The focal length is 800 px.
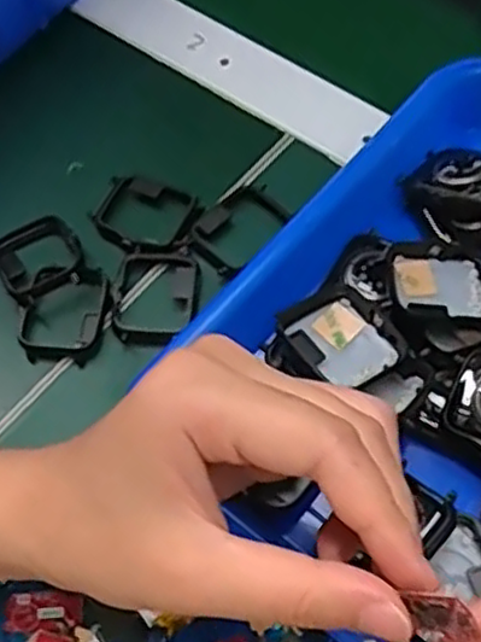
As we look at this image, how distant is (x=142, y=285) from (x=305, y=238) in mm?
81

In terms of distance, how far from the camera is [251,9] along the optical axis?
0.562 meters

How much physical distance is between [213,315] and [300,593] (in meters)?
0.143

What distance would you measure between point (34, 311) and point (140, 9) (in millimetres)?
197

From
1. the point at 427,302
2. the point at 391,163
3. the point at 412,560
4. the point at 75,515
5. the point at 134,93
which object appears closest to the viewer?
the point at 412,560

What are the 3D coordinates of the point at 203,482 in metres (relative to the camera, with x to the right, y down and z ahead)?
(-0.009, 0.040, 0.197)

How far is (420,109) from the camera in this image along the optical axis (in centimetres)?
35.4

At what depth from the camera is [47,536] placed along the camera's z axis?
0.718 ft

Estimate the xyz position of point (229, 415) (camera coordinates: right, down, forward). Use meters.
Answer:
(-0.003, 0.022, 0.187)

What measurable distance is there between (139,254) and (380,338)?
12.3 cm

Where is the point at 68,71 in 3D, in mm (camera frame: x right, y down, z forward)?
(-99, -141, 467)

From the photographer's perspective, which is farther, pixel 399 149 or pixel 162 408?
pixel 399 149

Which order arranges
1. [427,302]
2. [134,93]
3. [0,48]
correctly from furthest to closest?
[134,93]
[0,48]
[427,302]

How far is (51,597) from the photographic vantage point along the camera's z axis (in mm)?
291

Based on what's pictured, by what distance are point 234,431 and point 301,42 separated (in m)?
0.465

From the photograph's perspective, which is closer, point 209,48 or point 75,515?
point 75,515

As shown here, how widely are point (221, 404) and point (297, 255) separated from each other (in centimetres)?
14.7

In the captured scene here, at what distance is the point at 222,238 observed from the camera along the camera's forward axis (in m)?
0.373

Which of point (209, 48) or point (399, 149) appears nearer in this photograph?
point (399, 149)

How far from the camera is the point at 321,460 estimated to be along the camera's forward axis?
18.5 cm

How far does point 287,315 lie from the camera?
0.972ft

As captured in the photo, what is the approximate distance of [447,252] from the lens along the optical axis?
1.048ft

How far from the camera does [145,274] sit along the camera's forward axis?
362 millimetres
